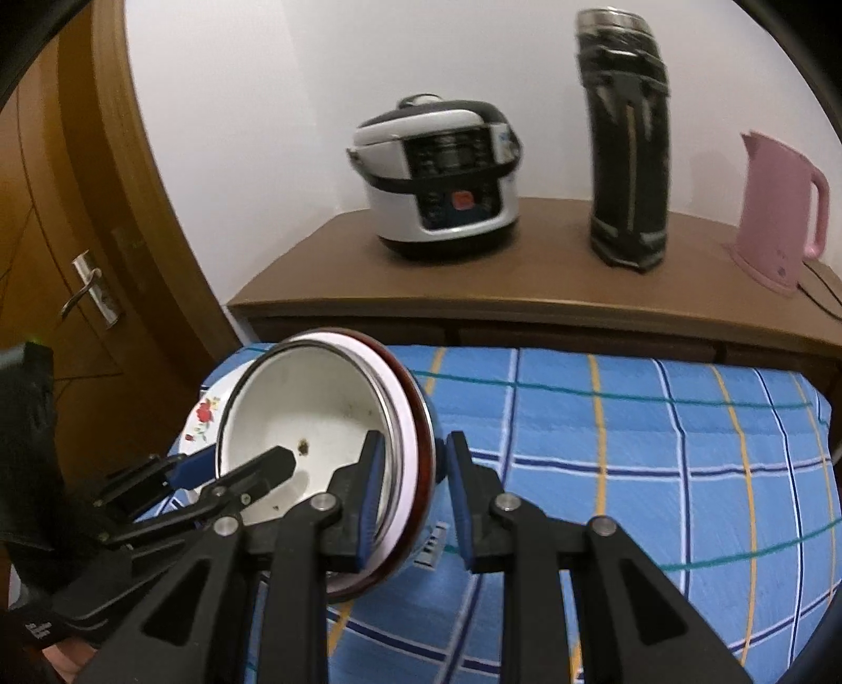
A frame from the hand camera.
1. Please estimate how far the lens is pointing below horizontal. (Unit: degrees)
approximately 40°
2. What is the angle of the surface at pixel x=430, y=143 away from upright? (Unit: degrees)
approximately 0°
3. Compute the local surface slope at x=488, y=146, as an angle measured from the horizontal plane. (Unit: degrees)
approximately 84°
